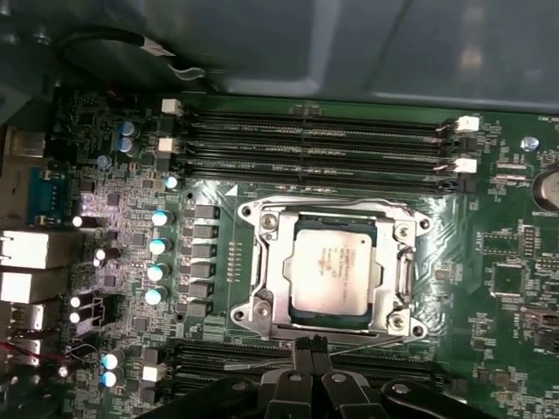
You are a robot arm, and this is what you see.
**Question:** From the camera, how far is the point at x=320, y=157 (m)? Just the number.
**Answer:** 0.18

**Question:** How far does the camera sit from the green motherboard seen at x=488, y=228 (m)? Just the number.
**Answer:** 0.18

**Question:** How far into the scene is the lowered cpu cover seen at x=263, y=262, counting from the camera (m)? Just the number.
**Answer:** 0.18

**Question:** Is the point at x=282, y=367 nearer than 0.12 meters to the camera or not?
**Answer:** no

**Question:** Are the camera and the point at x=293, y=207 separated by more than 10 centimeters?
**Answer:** yes

